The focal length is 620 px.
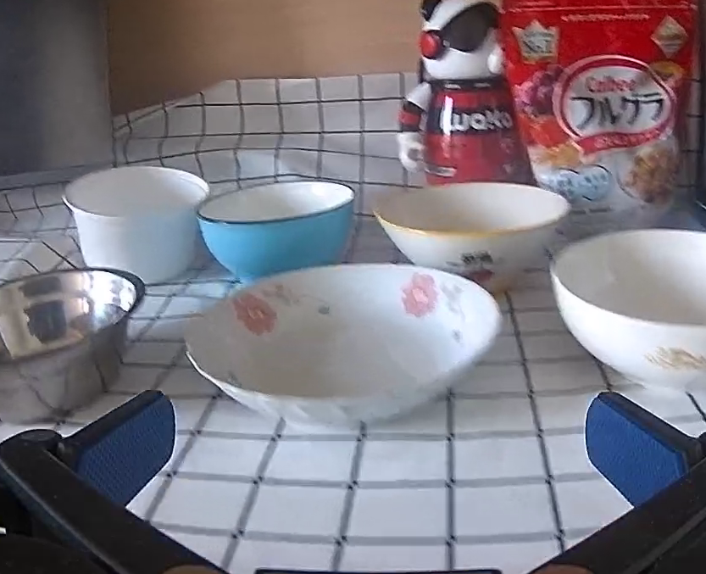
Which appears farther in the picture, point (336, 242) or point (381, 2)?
point (381, 2)

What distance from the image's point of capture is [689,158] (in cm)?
62.0

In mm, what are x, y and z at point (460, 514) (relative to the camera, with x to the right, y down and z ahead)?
(49, 105, 278)

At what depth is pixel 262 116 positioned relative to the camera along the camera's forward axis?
732mm

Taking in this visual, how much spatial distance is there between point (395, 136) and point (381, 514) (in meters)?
0.529

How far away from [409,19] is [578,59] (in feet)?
0.687

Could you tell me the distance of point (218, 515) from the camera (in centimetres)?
29.0

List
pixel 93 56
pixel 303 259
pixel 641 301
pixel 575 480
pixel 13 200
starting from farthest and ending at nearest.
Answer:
pixel 13 200 → pixel 93 56 → pixel 303 259 → pixel 641 301 → pixel 575 480

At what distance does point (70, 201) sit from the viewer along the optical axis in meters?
0.561

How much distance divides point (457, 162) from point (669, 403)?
33.7cm

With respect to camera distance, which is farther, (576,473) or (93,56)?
(93,56)

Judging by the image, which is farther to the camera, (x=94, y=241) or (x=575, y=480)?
(x=94, y=241)

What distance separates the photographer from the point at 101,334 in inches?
14.54

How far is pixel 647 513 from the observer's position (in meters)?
0.068

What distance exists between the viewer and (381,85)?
705mm

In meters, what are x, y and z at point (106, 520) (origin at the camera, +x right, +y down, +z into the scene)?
(-0.030, 0.028, 0.069)

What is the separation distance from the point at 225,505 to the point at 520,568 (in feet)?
0.472

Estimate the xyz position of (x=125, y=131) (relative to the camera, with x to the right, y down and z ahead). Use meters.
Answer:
(-0.279, -0.186, 0.727)

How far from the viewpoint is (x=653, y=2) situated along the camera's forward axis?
535 mm

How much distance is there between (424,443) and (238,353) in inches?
5.57

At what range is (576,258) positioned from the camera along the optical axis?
0.403 meters

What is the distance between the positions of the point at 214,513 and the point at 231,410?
94mm

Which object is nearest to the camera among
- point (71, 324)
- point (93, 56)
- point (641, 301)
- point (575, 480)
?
point (575, 480)
